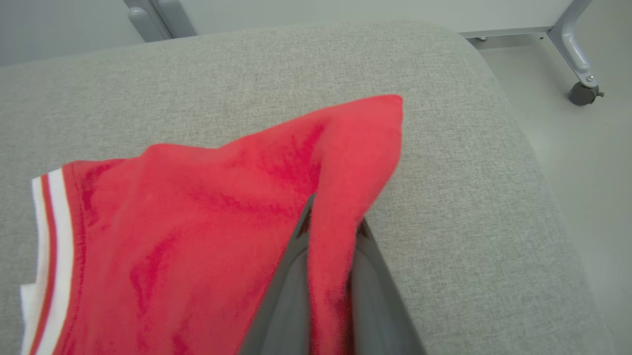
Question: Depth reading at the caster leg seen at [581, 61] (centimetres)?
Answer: 57

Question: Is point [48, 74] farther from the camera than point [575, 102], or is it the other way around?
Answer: point [575, 102]

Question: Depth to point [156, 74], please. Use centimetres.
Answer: 22

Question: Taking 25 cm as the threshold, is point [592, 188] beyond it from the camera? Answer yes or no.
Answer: Yes.

